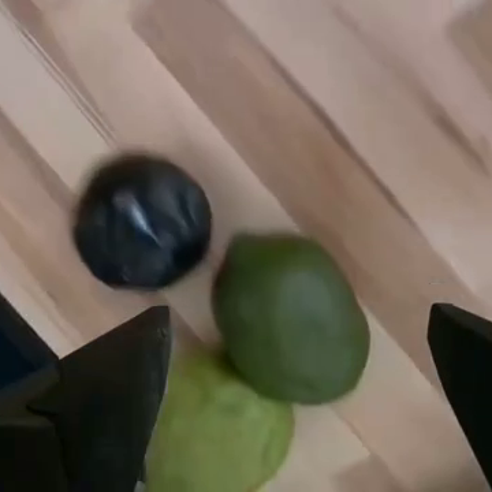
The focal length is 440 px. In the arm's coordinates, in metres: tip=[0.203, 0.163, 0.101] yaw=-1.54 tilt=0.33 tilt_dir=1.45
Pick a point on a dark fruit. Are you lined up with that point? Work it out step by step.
Dark fruit: at (142, 223)
Where the gripper would land: (363, 214)
Gap right in the image ~ -0.085 m
Gap up in the image ~ 0.003 m
Image right, in the arm's axes = (cos(yaw), sin(yaw)) = (cos(-1.54), sin(-1.54)) = (0.031, -1.000)
Image up, in the arm's axes = (-sin(yaw), cos(yaw)) = (1.000, 0.031)
Move = gap right * image right + gap up * image up = -0.085 * (0.031, -1.000) + 0.003 * (1.000, 0.031) = (0.000, 0.085) m
Target = tip + move = (0.203, 0.163) + (0.000, 0.085) = (0.203, 0.248) m
Length of the move = sqrt(0.000**2 + 0.085**2) = 0.085 m
Lined up (within 0.02 m)? 0.085 >= 0.02, so no
